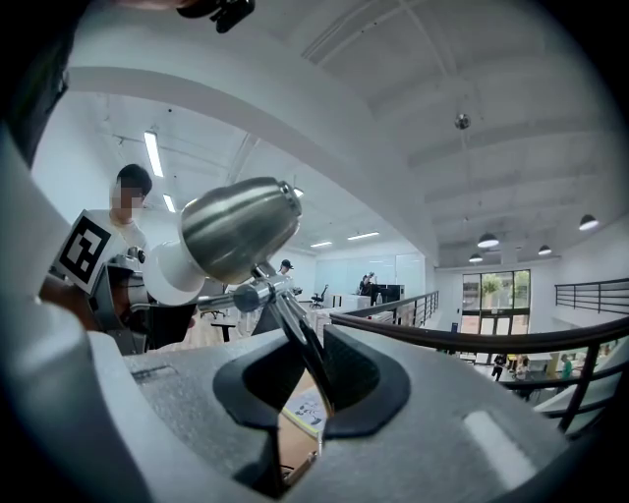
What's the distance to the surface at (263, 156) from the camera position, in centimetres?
256 centimetres.
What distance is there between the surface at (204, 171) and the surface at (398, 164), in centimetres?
406 centimetres.
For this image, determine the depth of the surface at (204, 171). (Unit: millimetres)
2690 millimetres.
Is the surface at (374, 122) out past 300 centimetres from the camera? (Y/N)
N.
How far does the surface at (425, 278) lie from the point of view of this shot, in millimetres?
4000 millimetres.
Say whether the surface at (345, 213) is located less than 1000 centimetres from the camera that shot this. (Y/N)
Y.
